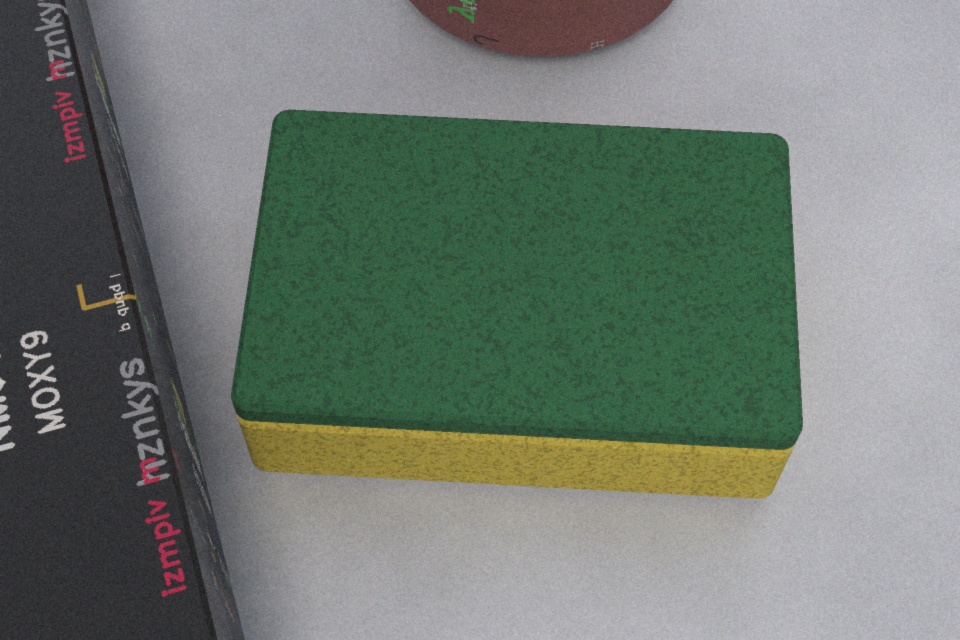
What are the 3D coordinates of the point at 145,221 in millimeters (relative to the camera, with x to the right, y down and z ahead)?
(-66, -20, 294)

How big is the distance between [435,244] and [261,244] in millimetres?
30

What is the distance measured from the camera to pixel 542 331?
9.83 inches

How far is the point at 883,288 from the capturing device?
287 millimetres

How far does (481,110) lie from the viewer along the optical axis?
12.09 inches

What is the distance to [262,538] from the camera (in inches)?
10.32

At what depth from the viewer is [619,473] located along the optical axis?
0.26m

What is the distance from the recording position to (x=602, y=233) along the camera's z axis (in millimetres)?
259

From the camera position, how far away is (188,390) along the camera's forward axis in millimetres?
276

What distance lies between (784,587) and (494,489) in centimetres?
5.4

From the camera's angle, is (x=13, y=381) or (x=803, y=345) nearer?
(x=13, y=381)

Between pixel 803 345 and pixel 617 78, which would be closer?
pixel 803 345

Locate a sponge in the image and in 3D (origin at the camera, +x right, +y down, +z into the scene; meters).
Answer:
[522,305], at (0.007, -0.002, 0.252)

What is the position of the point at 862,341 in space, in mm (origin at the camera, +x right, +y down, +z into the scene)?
(73, 4, 282)

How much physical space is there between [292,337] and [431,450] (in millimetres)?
31

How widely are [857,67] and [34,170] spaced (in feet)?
0.57

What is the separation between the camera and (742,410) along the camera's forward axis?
0.797ft
